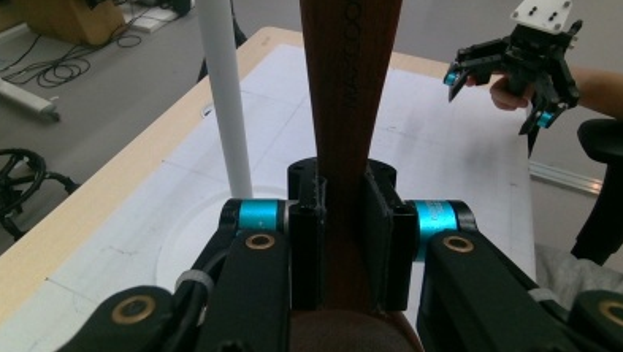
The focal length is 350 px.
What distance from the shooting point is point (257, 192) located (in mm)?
453

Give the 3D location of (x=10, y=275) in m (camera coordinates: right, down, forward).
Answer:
(-0.335, 0.110, 0.376)

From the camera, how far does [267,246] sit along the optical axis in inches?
2.69

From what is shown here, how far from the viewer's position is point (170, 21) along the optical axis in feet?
7.23

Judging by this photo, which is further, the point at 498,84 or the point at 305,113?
the point at 305,113

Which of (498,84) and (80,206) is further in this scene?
(498,84)

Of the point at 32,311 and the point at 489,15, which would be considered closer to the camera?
the point at 32,311

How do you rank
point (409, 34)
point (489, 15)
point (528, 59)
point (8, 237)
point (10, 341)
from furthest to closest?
point (489, 15)
point (409, 34)
point (8, 237)
point (528, 59)
point (10, 341)

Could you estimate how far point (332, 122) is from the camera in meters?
0.09

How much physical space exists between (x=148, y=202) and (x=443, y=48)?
2.02 metres

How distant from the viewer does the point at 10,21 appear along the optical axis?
2.06 m

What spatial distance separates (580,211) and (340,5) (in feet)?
5.08

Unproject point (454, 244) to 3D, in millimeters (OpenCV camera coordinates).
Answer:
(29, 14, 72)

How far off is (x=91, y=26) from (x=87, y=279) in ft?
6.65

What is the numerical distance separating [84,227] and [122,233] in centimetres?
5.3

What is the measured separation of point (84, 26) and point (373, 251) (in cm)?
231.2

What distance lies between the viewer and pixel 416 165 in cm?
51.1

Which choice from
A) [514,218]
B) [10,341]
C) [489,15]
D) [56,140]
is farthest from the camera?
[489,15]

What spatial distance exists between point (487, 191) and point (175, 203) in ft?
1.40

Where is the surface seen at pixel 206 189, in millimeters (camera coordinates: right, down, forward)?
(-142, 18, 465)

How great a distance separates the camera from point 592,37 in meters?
2.16

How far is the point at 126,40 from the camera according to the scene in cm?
203.0

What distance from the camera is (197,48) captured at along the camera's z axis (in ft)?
6.54
